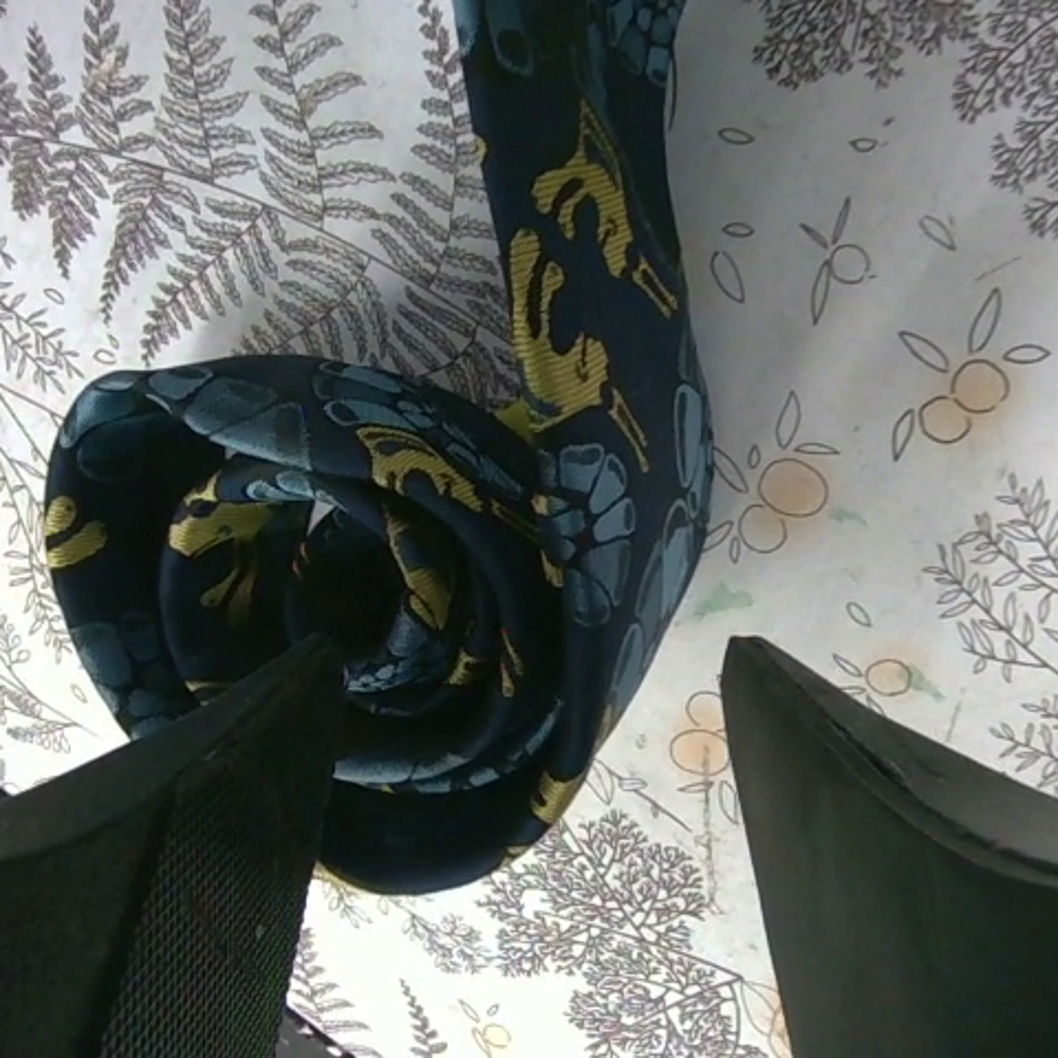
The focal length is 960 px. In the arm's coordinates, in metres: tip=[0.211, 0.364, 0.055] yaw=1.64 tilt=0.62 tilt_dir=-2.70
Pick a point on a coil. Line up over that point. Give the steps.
Coil: at (234, 452)
Going straight down, the gripper lands at: (535, 657)
Error right in the picture ≈ -0.057 m
Error up in the picture ≈ 0.027 m
Picture right, in the arm's axes = (cos(yaw), sin(yaw)) = (cos(1.64), sin(1.64)) = (-0.069, 0.998)
Picture up, in the arm's axes = (-sin(yaw), cos(yaw)) = (-0.998, -0.069)
Move = error right · picture right + error up · picture up = -0.057 · (-0.069, 0.998) + 0.027 · (-0.998, -0.069) = (-0.023, -0.059) m
Target = tip + move = (0.211, 0.364) + (-0.023, -0.059) = (0.188, 0.305) m
Length of the move = √((-0.023)² + (-0.059)²) = 0.063 m
Lined up before moving (within 0.02 m)? 0.063 ≥ 0.02, so no
